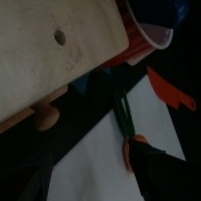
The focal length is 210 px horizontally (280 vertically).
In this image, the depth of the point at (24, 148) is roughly 21 cm.
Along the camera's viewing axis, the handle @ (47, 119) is 16 cm out.
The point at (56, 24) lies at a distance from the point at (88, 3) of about 4 cm.
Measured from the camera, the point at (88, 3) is 16 cm away.
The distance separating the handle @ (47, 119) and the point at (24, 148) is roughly 7 cm.
